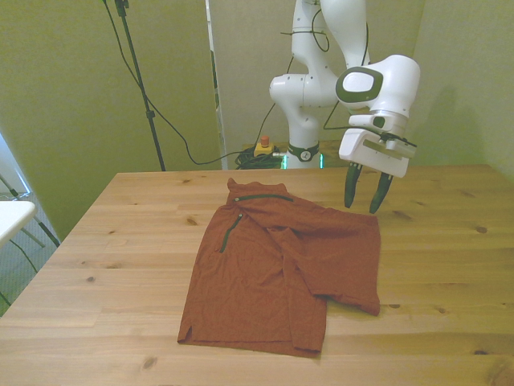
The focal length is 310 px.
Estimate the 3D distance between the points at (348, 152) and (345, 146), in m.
0.017
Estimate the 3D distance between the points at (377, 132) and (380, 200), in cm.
16.9
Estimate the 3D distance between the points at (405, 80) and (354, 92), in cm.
10.6
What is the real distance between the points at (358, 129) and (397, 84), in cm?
13.1
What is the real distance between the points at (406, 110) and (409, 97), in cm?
2.7
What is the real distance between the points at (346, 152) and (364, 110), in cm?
16.3
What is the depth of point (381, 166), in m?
0.714
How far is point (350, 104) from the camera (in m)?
0.731
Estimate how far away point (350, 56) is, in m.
0.830
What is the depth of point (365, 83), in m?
0.692
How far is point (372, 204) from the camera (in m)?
0.760
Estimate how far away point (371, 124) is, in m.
0.656
